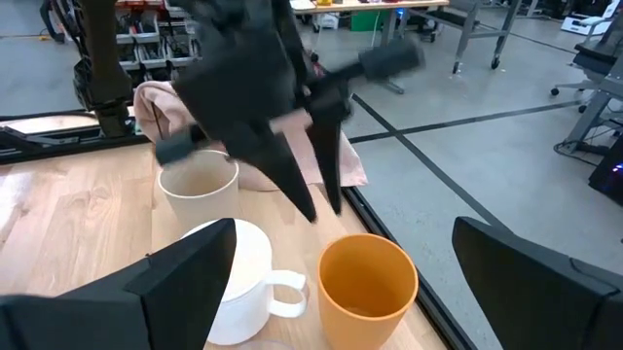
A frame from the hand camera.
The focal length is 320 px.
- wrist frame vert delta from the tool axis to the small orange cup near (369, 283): Down 14.1 cm
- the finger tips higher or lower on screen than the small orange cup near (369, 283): Higher
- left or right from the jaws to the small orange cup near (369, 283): Right
